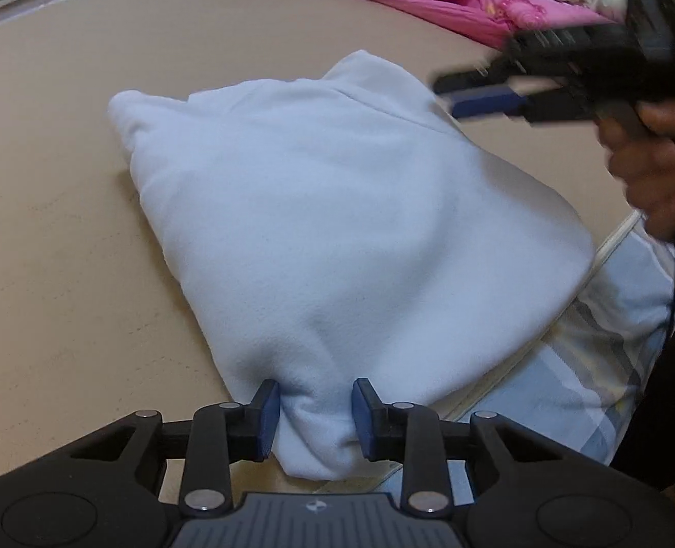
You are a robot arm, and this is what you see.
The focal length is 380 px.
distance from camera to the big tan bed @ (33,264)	7.3 in.
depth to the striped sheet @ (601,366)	9.5 in.
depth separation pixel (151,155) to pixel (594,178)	9.4 in.
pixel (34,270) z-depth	7.2 in.
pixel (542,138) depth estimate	18.0 in.
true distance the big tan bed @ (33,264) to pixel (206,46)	16.3 in.
